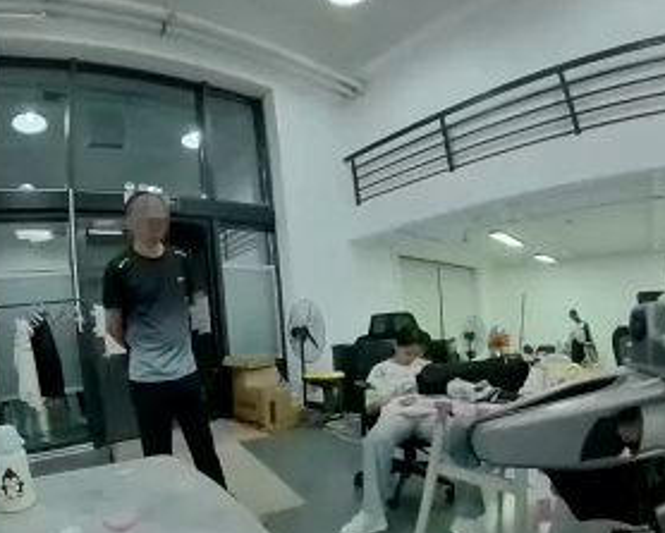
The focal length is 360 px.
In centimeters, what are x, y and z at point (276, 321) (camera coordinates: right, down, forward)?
(-73.7, 71.6, 477.2)

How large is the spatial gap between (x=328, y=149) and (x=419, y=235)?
191.2 centimetres

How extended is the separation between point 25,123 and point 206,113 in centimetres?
221.9

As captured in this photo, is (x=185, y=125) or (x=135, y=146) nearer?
(x=135, y=146)

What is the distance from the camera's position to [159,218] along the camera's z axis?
156.2 centimetres

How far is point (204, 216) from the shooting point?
4254mm

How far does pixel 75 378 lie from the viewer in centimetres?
284.4

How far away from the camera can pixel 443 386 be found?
1.414 metres

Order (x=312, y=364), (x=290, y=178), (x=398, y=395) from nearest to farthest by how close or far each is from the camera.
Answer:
(x=398, y=395) → (x=312, y=364) → (x=290, y=178)

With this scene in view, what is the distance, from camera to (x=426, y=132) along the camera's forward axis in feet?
16.281

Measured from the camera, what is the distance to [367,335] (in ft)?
7.635

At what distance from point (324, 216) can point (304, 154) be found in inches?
36.18

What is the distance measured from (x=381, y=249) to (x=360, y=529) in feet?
16.117

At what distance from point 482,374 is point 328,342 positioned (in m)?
3.541

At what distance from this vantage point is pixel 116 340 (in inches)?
57.75

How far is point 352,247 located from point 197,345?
2727mm

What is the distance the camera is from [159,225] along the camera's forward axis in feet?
5.160

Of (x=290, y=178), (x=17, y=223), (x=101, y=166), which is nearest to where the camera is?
(x=17, y=223)

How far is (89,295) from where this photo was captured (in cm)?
315.9

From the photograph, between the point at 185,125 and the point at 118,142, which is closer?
the point at 118,142

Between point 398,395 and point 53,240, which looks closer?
point 398,395

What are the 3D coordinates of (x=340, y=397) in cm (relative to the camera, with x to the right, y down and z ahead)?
(13.4, 147.3, 396.0)

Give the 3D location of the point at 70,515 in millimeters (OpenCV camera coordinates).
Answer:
(-488, 450, 447)
